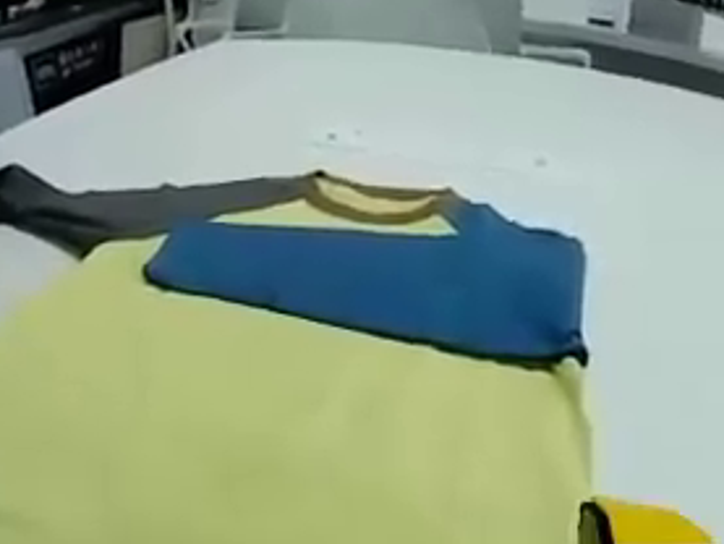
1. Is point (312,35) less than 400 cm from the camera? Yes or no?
Yes.
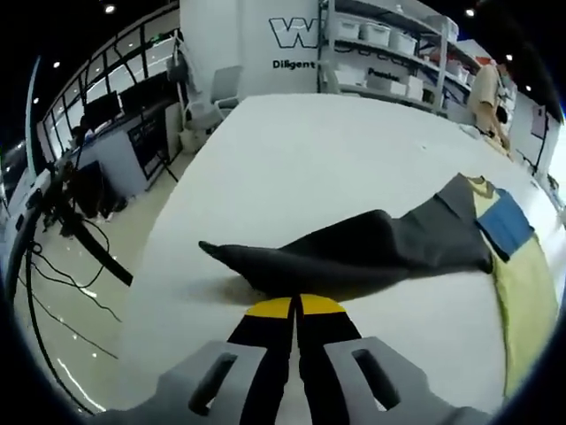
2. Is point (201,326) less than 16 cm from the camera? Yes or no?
Yes.
